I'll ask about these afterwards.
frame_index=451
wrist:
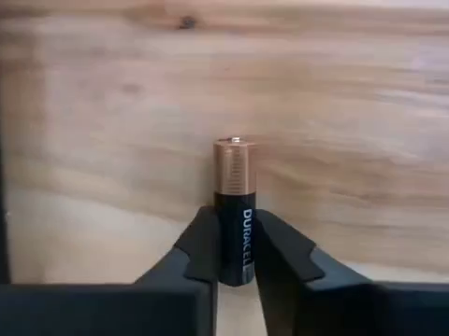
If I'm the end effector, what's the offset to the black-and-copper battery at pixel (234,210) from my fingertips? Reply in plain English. 0.1 inches to the left, 0.5 inches up and 0.5 inches back.
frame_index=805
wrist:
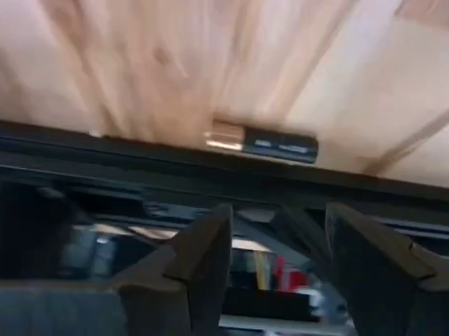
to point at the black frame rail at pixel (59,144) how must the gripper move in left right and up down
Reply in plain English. Roughly 3.8 inches to the left and 0.6 inches up.
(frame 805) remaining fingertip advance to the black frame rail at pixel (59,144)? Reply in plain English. 1.4 inches ahead.
